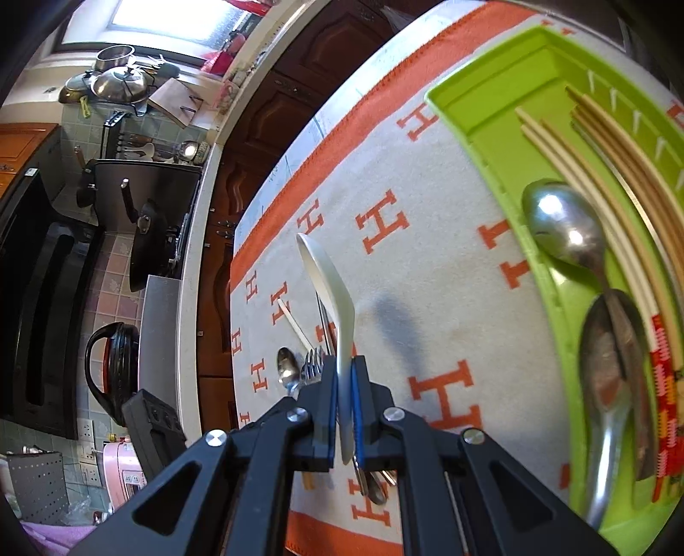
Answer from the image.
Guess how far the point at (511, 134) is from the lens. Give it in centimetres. 12.4 centimetres
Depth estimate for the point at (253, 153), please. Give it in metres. 0.851 metres
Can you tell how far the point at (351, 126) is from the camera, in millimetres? 269 millimetres
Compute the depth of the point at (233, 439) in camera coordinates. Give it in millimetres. 68 millimetres
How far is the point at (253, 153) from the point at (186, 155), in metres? 0.324 metres
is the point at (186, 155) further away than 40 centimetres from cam Yes
